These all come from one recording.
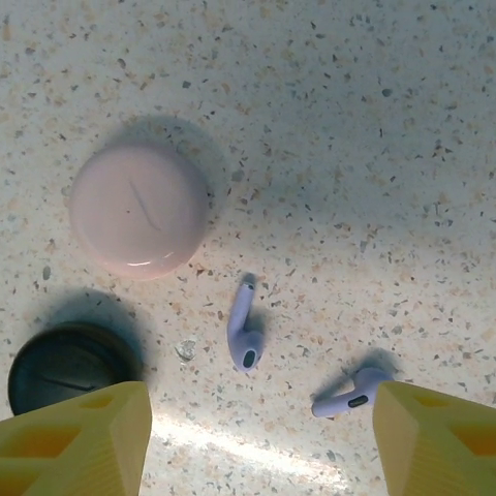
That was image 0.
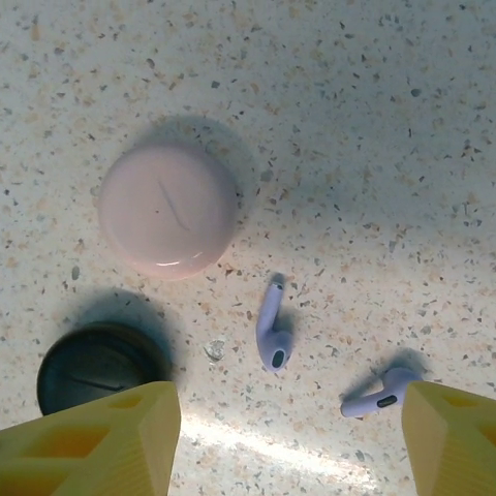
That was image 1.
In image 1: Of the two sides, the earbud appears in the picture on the right.
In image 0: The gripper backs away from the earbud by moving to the left.
